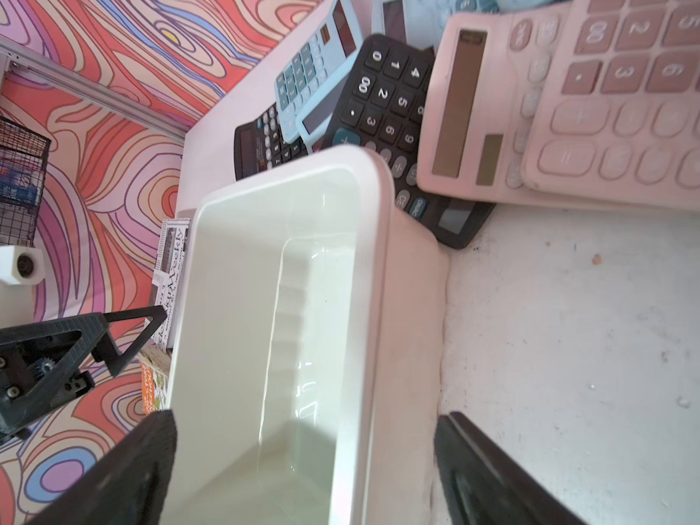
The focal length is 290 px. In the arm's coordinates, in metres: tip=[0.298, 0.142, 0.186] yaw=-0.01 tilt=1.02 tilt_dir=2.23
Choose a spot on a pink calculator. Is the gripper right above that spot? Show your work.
Pink calculator: pixel (603, 86)
Where the gripper would land: (486, 385)
Offset right in the picture: about 0.092 m
Offset up in the picture: about 0.155 m
Picture right, in the arm's axes = (cos(yaw), sin(yaw)) = (cos(-0.01), sin(-0.01)) = (1.000, -0.010)
Picture up, in the arm's axes = (-sin(yaw), cos(yaw)) = (0.010, 1.000)
Move = offset right * picture right + offset up * picture up = 0.092 * (1.000, -0.010) + 0.155 * (0.010, 1.000) = (0.094, 0.154) m
Goal = tip + move = (0.298, 0.142) + (0.094, 0.154) = (0.392, 0.296) m
Distance to move = sqrt(0.094^2 + 0.154^2) = 0.180 m
Lined up (within 0.02 m)? 0.180 >= 0.02, so no
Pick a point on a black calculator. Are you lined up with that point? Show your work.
Black calculator: pixel (376, 121)
Where the gripper would land: (486, 385)
Offset right in the picture: about -0.038 m
Offset up in the picture: about 0.197 m
Picture right, in the arm's axes = (cos(yaw), sin(yaw)) = (cos(-0.01), sin(-0.01)) = (1.000, -0.010)
Picture up, in the arm's axes = (-sin(yaw), cos(yaw)) = (0.010, 1.000)
Move = offset right * picture right + offset up * picture up = -0.038 * (1.000, -0.010) + 0.197 * (0.010, 1.000) = (-0.036, 0.197) m
Goal = tip + move = (0.298, 0.142) + (-0.036, 0.197) = (0.262, 0.339) m
Distance to move = sqrt((-0.036)^2 + 0.197^2) = 0.200 m
Lined up (within 0.02 m)? 0.200 >= 0.02, so no
